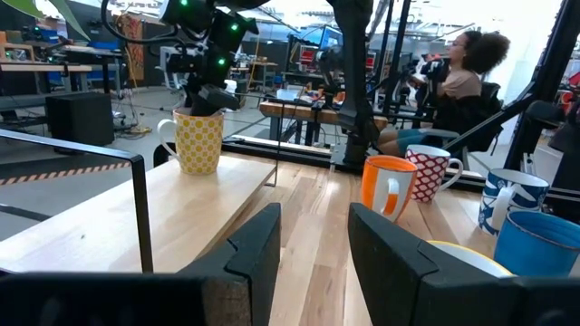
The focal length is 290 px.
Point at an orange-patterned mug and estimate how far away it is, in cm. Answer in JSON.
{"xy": [390, 175], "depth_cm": 46.5}
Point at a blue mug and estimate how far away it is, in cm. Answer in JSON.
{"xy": [538, 240], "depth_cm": 30.4}
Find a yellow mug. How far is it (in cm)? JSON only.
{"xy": [198, 129], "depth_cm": 50.2}
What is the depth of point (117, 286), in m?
0.035
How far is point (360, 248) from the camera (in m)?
0.092
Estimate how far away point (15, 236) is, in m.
0.311
